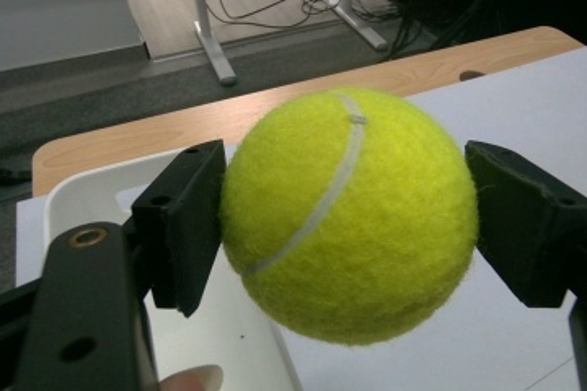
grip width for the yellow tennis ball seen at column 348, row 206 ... 6 centimeters
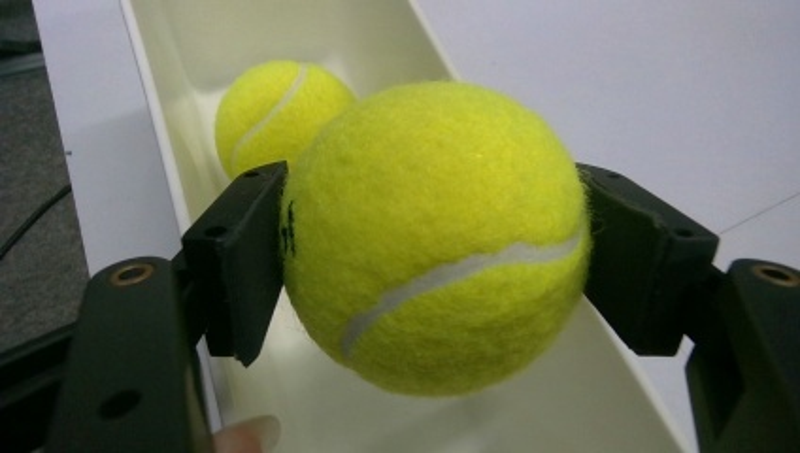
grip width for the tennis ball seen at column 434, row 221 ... 5 centimeters
